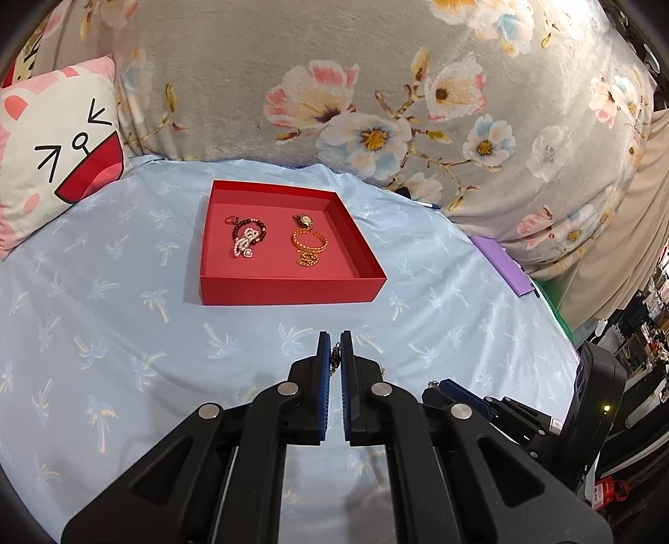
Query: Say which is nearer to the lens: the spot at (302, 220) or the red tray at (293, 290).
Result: red tray
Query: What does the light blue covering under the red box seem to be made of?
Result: It seems to be made of soft fabric.
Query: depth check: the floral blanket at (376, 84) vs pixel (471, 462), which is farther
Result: floral blanket at (376, 84)
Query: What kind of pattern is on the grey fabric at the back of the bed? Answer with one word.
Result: Floral
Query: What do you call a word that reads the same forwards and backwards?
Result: A palindrome
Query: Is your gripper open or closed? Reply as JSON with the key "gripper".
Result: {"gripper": "closed"}
